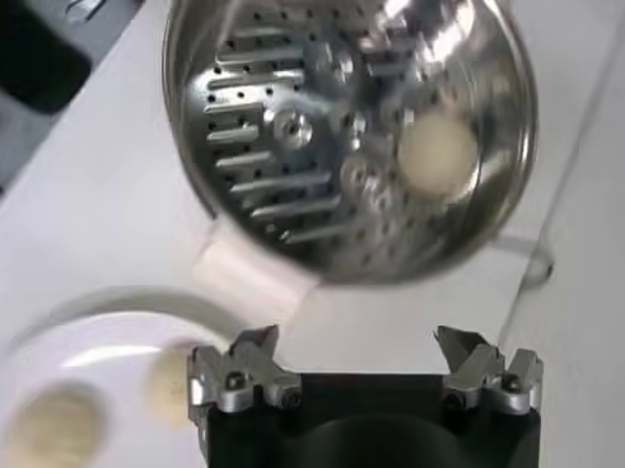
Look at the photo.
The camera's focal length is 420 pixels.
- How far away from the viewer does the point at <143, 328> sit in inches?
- About 17.3 inches from the camera.
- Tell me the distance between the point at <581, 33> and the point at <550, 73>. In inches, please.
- Straight line: 3.7 inches.
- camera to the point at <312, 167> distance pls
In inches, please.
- Close to 14.5 inches.
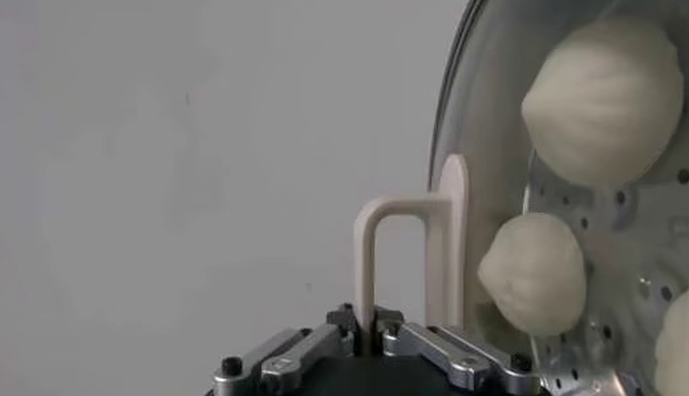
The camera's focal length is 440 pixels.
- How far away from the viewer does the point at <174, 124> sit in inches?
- About 20.1 inches from the camera.
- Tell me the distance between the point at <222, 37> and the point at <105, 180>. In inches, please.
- Straight line: 8.5 inches.
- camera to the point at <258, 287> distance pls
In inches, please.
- Close to 21.0 inches.
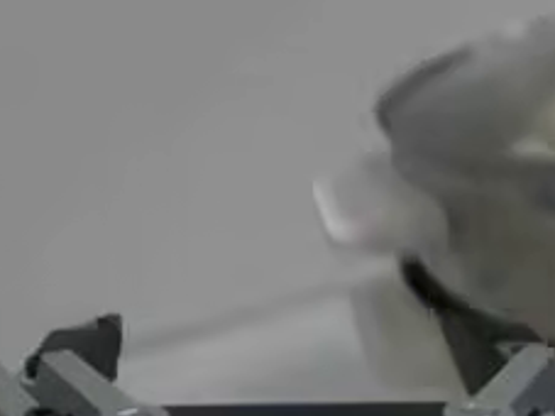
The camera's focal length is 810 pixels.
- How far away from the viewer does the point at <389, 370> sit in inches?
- About 13.2 inches from the camera.
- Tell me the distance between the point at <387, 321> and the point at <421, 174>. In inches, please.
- Straight line: 3.3 inches.
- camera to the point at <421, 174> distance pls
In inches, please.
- Close to 11.9 inches.
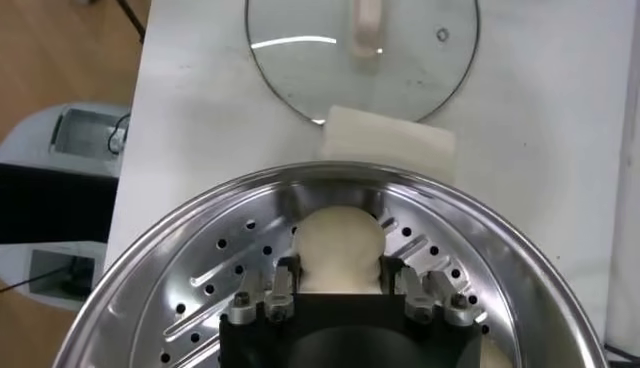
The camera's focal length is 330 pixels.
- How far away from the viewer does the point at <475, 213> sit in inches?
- About 6.6 inches from the camera.
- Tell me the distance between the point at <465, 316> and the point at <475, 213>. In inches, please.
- Straight line: 2.0 inches.
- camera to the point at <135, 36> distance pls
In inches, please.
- Close to 44.9 inches.
